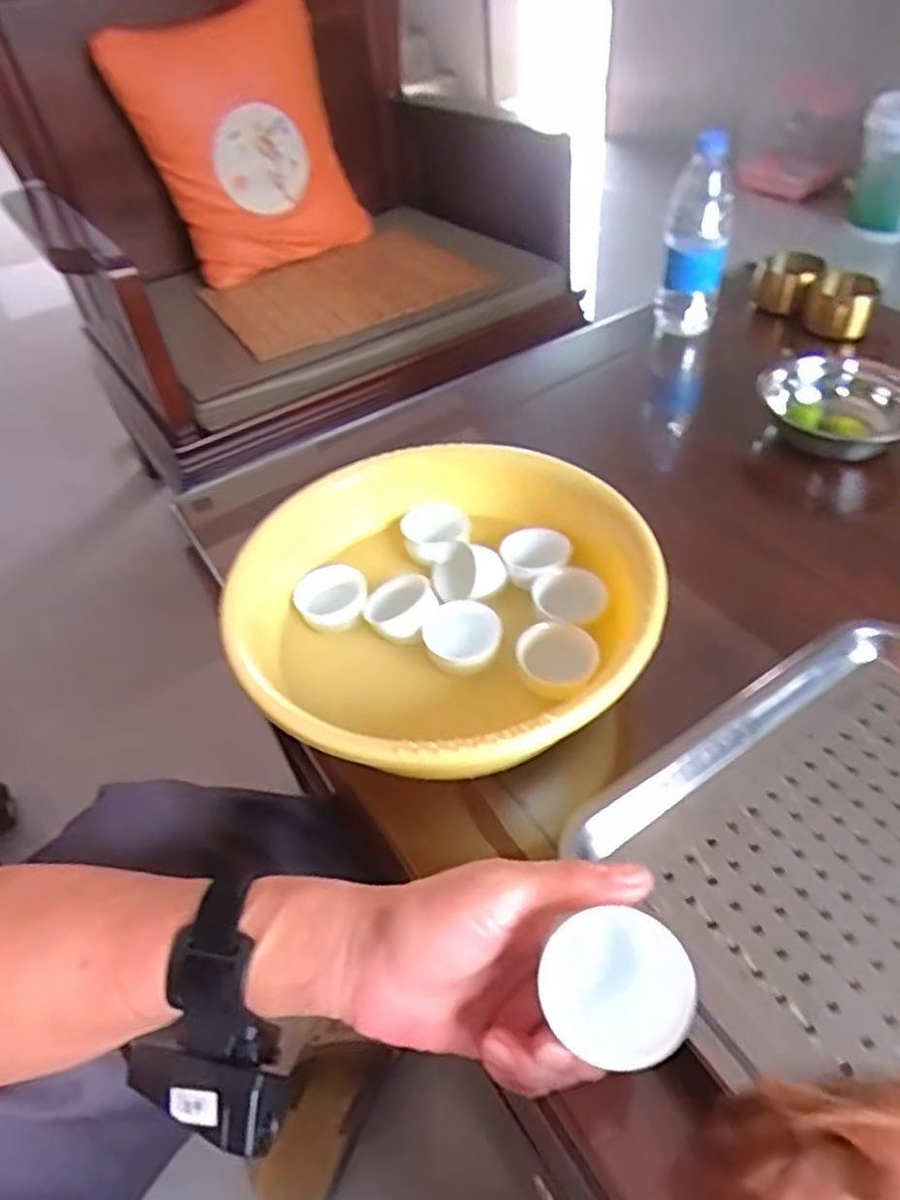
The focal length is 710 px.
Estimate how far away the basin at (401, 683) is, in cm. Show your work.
Opposite edges: (218, 611), (668, 611)
True size ~ 32.4 cm
Apparent size = 668 - 218 = 450 px
Distance = focal length * true size / apparent size = 710 * 32.4 / 450 = 51.1 cm
